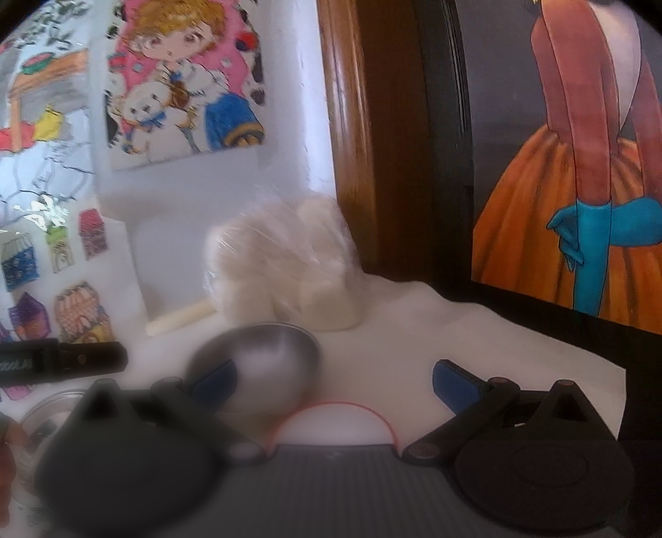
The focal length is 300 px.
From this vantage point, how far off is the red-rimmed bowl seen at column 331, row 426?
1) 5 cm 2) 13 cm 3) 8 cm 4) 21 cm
4
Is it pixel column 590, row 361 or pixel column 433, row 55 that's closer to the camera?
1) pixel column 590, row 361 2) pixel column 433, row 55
1
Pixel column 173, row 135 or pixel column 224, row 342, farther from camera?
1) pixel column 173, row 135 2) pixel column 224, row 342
1
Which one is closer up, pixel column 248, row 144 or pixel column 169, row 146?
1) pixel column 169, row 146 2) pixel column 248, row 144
1
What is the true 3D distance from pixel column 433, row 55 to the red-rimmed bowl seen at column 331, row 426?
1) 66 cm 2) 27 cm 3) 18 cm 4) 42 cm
1
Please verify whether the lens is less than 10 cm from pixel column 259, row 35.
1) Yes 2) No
2
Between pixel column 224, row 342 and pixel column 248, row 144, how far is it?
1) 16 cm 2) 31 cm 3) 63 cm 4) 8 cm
2
